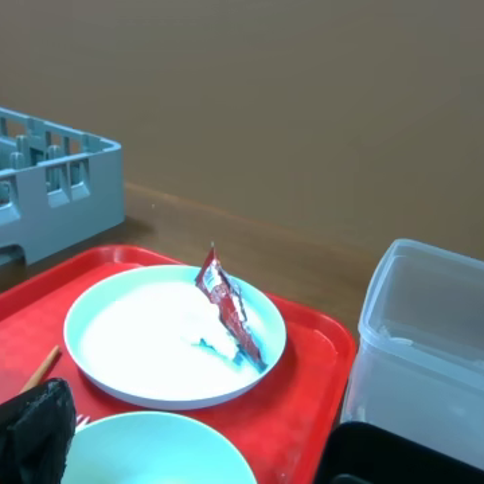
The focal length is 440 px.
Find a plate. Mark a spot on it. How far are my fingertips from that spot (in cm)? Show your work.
Where the fingertips would meet: pixel (282, 401), depth ~ 9.5 cm
Plate: pixel (143, 316), depth ~ 40.2 cm
Forward = object depth - fingertip depth = 40.2 - 9.5 = 30.7 cm
Right of the fingertips ~ -12.9 cm
Down from the fingertips ~ 3.5 cm
Straight-line distance = sqrt(forward**2 + right**2 + down**2) = sqrt(30.7**2 + (-12.9)**2 + 3.5**2) = 33.5 cm
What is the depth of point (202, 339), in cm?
37.6
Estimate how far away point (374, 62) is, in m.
0.539
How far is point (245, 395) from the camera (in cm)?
34.1
